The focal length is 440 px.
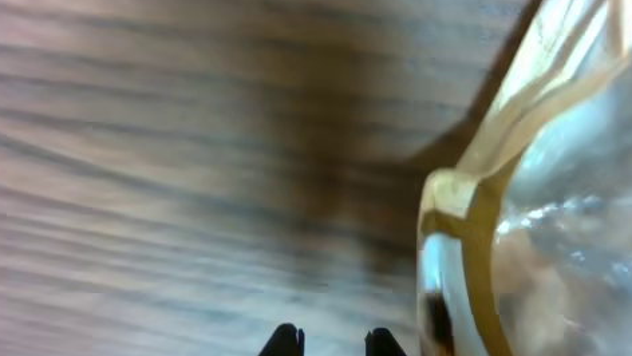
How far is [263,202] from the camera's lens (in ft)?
0.345

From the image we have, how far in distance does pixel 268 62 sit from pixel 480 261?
6.8cm

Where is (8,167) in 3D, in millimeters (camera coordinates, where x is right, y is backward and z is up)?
(-71, -105, 2)

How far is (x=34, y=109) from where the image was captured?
0.101 metres

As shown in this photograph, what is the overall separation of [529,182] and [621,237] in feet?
0.094

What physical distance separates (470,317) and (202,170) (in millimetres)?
76

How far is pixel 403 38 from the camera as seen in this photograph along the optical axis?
0.308ft

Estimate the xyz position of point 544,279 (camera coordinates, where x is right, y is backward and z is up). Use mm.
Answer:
(56, -103, -25)

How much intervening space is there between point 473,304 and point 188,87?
8.6 cm

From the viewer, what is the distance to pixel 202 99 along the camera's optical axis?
0.099 meters

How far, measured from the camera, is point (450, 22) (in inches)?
3.64

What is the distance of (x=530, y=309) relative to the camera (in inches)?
4.13

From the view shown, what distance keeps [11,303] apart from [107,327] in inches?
0.96

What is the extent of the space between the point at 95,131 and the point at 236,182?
33mm

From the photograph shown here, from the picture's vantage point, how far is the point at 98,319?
0.116 m

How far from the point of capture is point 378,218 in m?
0.105

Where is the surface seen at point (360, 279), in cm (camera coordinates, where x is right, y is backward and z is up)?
(1.2, -11.0, -2.6)

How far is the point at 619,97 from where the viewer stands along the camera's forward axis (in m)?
0.093
